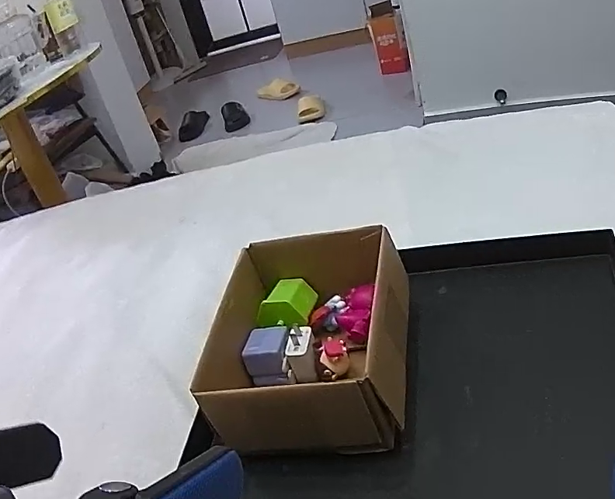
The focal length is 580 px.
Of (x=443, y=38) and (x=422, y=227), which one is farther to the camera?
(x=443, y=38)

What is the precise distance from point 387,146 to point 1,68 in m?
0.899

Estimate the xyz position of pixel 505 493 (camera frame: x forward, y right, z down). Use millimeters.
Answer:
(393, 147, 186)

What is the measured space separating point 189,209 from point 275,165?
160mm

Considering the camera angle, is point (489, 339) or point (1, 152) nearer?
point (489, 339)

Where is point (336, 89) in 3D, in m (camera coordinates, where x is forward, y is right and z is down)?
(2.425, 0.107, -0.688)

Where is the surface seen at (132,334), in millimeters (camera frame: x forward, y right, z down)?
(716, -228, 103)

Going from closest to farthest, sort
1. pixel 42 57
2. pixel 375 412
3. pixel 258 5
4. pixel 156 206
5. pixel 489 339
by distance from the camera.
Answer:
1. pixel 375 412
2. pixel 489 339
3. pixel 156 206
4. pixel 42 57
5. pixel 258 5

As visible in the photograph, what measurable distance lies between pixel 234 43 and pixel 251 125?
1.390 m

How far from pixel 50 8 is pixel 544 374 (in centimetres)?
134.6

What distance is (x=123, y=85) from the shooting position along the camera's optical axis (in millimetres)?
2116

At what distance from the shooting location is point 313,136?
207.1 cm

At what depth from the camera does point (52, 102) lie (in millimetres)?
1835

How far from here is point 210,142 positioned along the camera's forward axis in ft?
7.746

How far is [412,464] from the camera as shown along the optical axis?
441 millimetres

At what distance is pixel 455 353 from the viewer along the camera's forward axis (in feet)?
1.717

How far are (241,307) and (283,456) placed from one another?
0.155m

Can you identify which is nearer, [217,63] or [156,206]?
[156,206]

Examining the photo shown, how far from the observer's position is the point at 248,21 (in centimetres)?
337.4

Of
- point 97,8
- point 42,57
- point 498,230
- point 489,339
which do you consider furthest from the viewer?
point 97,8

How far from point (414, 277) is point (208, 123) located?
6.828ft

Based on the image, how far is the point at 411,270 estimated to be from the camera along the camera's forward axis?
0.626m

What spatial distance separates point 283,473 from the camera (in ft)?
1.548
